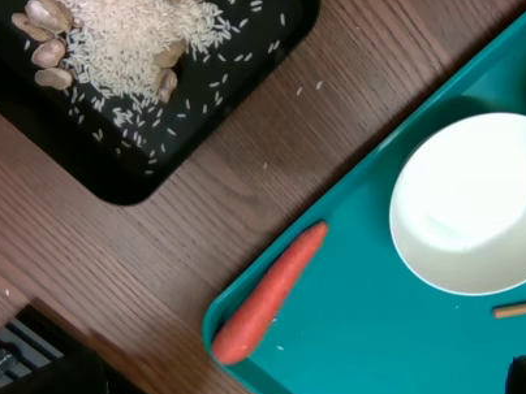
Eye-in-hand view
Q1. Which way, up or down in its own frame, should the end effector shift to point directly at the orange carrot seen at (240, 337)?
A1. down

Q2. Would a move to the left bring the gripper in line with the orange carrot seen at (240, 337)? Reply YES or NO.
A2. YES

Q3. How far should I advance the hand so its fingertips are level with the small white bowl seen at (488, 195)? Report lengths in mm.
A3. 207 millimeters

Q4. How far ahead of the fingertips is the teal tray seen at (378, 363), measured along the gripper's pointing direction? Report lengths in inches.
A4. 7.8 inches

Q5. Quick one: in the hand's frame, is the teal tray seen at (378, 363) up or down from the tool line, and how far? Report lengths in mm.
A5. 194 millimeters down

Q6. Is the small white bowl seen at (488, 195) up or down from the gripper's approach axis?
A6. down

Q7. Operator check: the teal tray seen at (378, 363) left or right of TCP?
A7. right

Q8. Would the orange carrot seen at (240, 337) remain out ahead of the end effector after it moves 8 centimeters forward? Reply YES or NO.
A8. YES

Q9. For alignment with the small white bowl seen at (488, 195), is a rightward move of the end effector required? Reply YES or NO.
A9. YES

